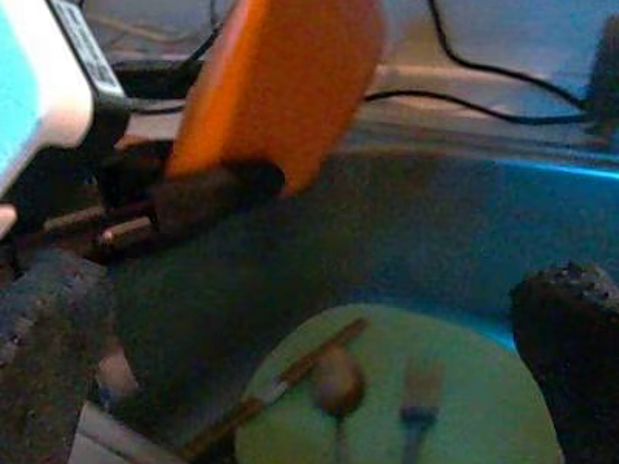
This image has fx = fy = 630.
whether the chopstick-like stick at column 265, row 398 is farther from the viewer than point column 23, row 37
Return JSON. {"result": true}
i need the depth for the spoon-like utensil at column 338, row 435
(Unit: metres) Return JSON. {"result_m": 0.433}
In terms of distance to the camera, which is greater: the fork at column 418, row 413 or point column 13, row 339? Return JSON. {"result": "fork at column 418, row 413"}
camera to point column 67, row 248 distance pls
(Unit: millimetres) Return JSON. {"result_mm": 170}
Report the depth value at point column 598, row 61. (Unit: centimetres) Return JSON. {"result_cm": 42.5}
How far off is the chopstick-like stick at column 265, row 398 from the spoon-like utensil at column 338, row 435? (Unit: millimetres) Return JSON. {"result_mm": 63}
